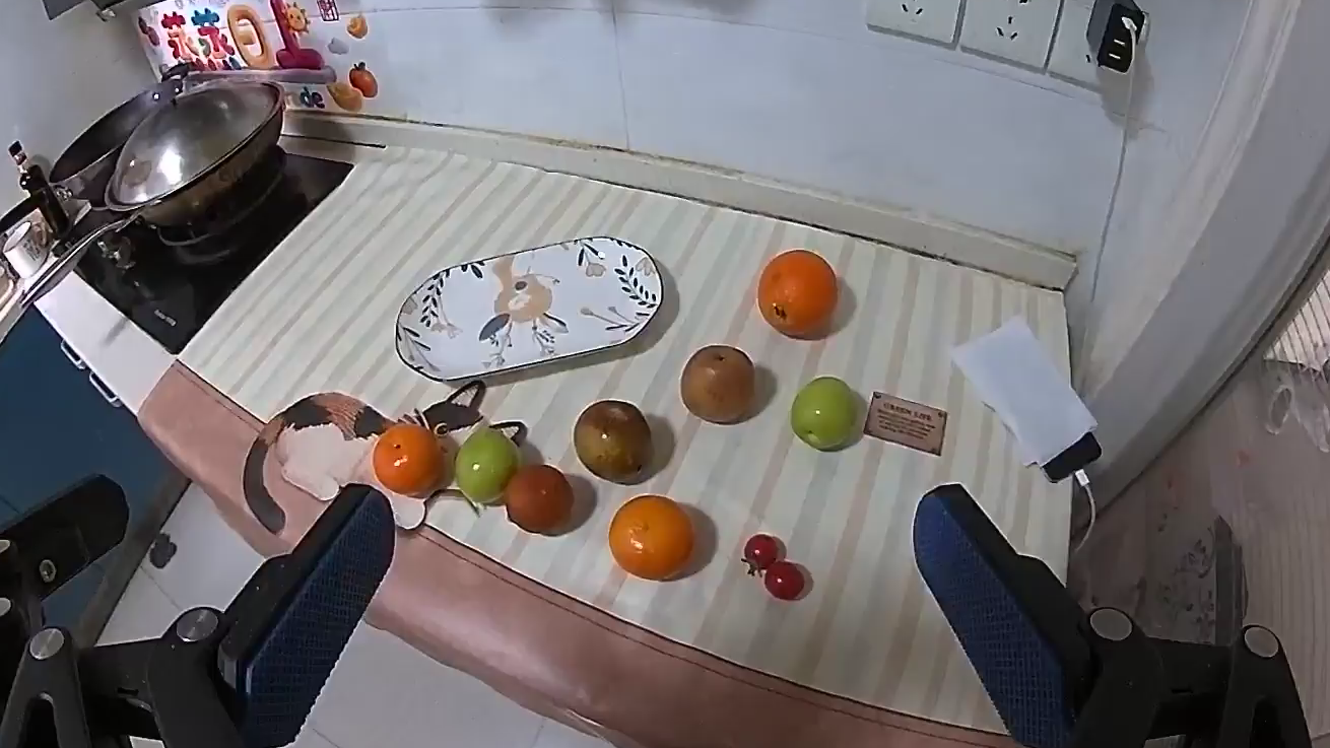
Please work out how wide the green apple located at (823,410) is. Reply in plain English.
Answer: Looks like 5.6 cm.
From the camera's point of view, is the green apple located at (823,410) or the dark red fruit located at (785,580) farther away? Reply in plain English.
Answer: My answer is the green apple.
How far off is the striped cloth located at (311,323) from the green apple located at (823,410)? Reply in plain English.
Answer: approx 57.3 cm
